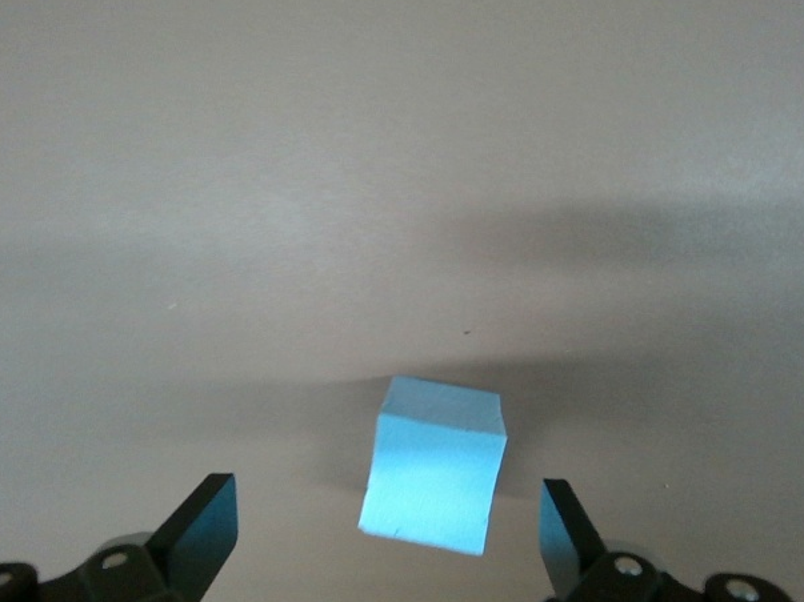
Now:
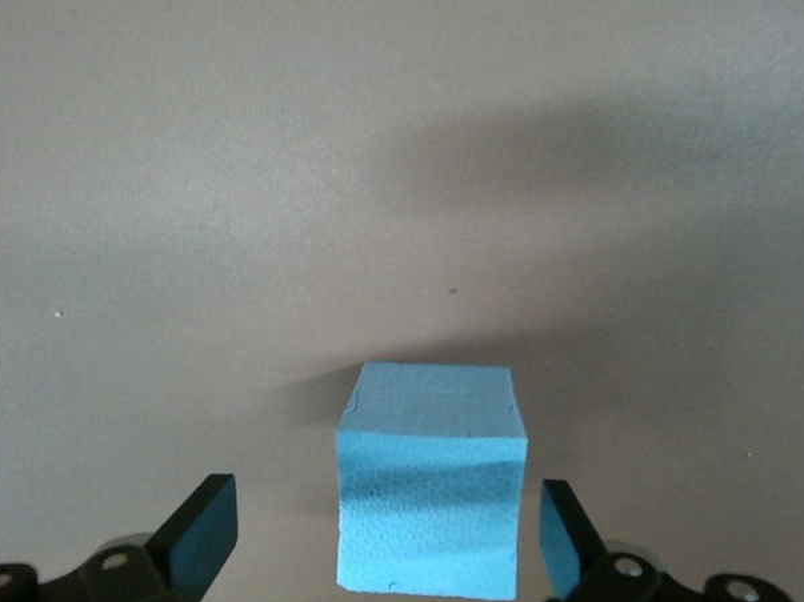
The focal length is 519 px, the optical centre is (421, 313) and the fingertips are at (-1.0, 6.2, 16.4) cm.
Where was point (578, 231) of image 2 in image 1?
[573, 298]
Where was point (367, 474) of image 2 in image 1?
[394, 447]
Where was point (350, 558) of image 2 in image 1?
[371, 508]
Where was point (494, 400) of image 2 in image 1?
[487, 411]
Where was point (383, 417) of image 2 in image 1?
[410, 410]
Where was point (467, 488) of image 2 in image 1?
[461, 465]
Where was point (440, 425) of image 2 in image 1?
[449, 421]
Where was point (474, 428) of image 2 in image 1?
[471, 425]
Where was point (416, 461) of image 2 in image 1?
[430, 441]
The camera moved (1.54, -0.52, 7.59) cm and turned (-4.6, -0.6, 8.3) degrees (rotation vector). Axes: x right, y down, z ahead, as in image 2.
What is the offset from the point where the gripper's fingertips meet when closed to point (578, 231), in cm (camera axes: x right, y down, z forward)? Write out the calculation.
In image 1: (573, 298)
Lens distortion: small
With the camera's turn undone = (573, 298) rotated by (4.6, 0.6, -8.3) degrees = (573, 234)
Shift in x = 573 - 578 = -5 px, too small to triangulate
Estimated depth ≈ 19.2 cm
Right of the camera = (x - centre x) × depth / focal length = (578 - 421) × 19.2 / 519 = 5.8 cm
Down from the camera = (y - centre y) × depth / focal length = (231 - 313) × 19.2 / 519 = -3.0 cm
From the fingertips = (right, down, depth) - fingertips = (5.8, -3.0, 19.2) - (-1.0, 6.2, 16.4) = (6.8, -9.2, 2.8) cm
Between the fingers? no
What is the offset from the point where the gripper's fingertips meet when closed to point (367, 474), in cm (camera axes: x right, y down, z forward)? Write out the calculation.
In image 1: (394, 447)
Lens distortion: small
With the camera's turn undone = (394, 447) rotated by (4.6, 0.6, -8.3) degrees = (416, 406)
Shift in y = 406 - 474 = -68 px
Pixels from centre = 406 - 313 = 93 px
Depth = (focal length × move down - pixels from centre × move ahead) / shift = (519 × (-0.52) - 93 × 7.59) / (-68) = (-269.88 - 705.87) / (-68) = -975.75 / (-68) = 14.3 cm
Right of the camera = (x - centre x) × depth / focal length = (367 - 421) × 14.3 / 519 = -1.5 cm
Down from the camera = (y - centre y) × depth / focal length = (474 - 313) × 14.3 / 519 = 4.4 cm
From the fingertips = (right, down, depth) - fingertips = (-1.5, 4.4, 14.3) - (-1.0, 6.2, 16.4) = (-0.5, -1.8, -2.1) cm
Between the fingers? no
